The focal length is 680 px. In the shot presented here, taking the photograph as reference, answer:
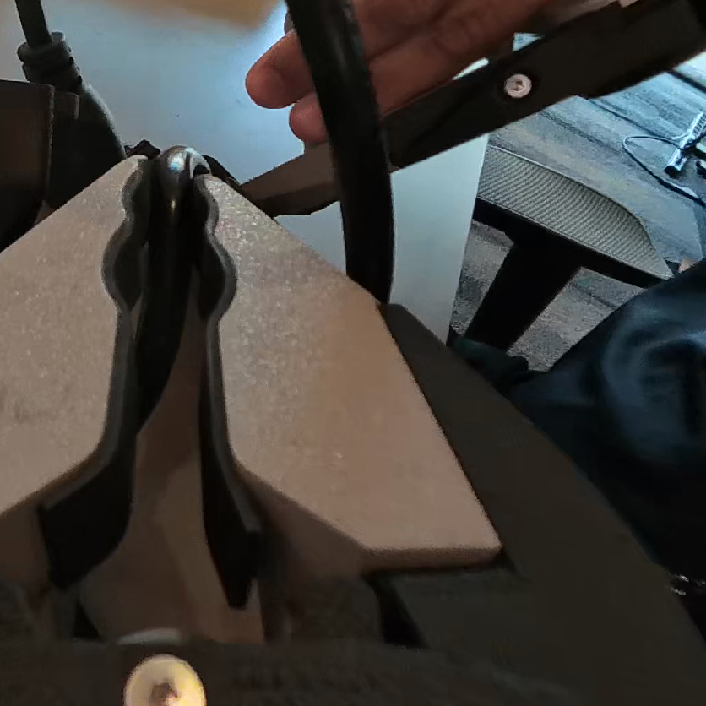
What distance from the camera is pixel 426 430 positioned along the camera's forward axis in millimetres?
83

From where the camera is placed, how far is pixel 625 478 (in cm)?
37.4

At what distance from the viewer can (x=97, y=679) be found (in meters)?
0.053

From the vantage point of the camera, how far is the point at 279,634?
18.0cm

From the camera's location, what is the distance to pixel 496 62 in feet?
0.566

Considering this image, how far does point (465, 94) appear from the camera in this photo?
17.6cm

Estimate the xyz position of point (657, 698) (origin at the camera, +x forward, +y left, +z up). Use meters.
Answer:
(0.068, -0.022, -0.026)

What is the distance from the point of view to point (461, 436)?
0.275ft

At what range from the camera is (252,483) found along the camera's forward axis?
7.3cm

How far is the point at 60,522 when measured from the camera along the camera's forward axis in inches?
2.64
